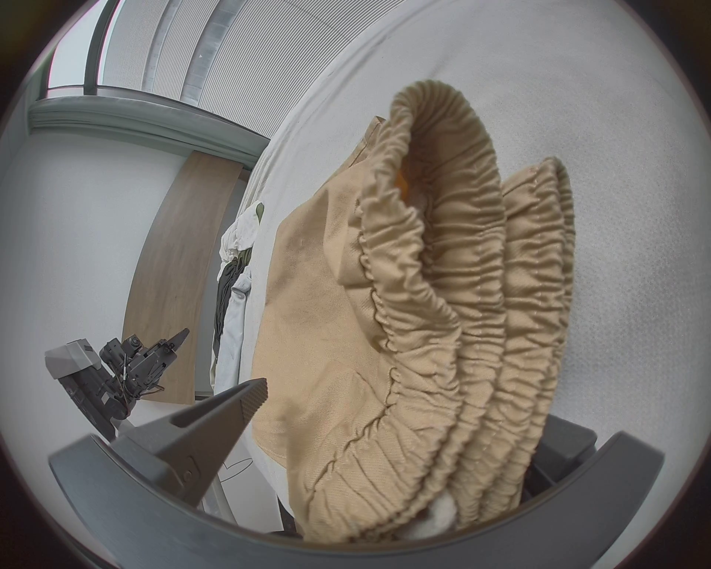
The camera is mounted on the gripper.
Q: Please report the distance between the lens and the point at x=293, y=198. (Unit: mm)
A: 290
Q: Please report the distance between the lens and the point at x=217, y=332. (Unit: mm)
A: 484
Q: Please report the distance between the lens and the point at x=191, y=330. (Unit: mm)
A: 754
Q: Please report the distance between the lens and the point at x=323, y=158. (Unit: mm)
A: 229
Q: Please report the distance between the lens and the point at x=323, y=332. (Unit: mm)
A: 133
